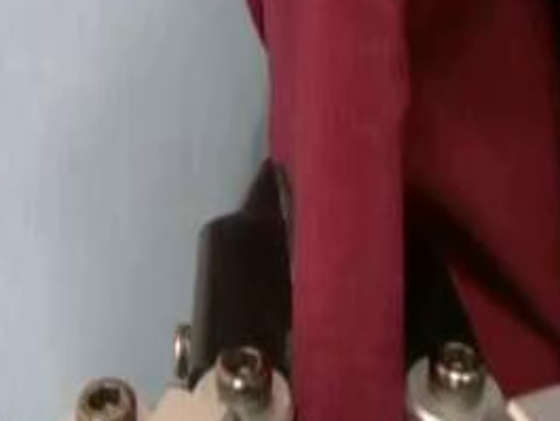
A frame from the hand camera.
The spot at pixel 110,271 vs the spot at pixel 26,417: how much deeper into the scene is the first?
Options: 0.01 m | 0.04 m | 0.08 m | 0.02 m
0.08 m
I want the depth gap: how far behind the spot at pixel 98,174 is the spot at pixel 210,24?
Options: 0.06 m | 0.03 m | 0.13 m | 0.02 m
0.13 m
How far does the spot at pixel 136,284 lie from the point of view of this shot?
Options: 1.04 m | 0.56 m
0.56 m
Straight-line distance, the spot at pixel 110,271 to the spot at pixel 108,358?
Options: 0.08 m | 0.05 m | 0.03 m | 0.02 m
0.05 m
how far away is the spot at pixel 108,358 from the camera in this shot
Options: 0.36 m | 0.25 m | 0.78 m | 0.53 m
0.53 m
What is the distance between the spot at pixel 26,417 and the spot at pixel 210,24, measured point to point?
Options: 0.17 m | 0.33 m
0.33 m
